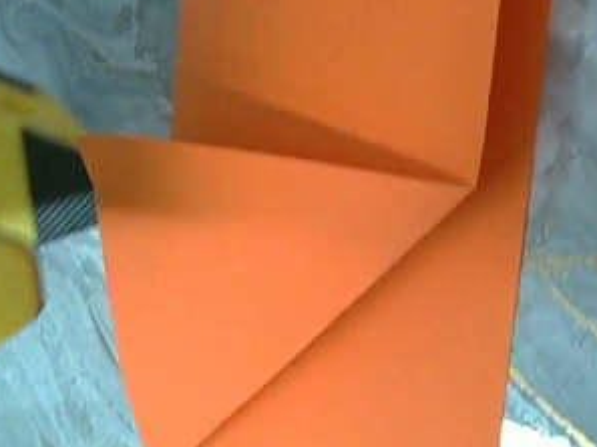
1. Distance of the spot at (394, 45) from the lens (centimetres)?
It's roughly 13.9 cm from the lens.
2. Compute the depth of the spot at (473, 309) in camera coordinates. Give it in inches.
I'd estimate 5.3 in.
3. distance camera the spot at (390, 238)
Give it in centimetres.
About 13.5 cm from the camera.
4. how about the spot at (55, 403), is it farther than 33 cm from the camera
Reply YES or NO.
NO
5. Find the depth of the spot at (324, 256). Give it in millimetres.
Looks like 146 mm.
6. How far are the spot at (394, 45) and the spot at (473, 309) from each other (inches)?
roughly 1.9 in
